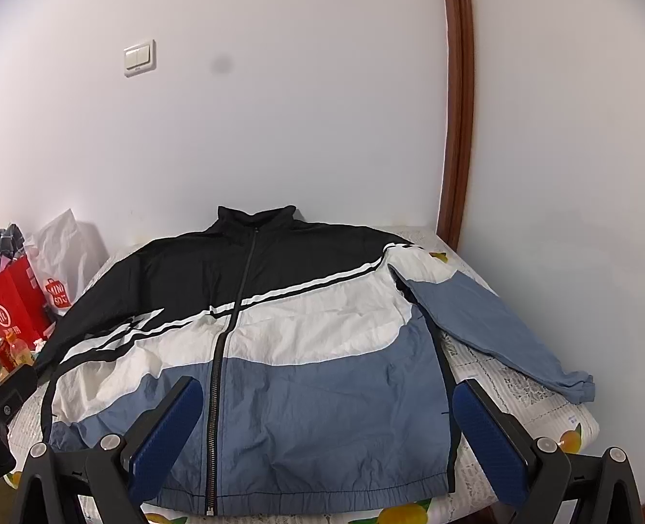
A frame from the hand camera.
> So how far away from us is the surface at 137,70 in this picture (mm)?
522 mm
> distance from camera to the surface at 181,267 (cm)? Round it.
59 cm
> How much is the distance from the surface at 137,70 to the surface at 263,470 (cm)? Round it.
85 cm
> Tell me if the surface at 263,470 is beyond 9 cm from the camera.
yep
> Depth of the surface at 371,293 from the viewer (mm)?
504 mm
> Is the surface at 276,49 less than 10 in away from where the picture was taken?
nope
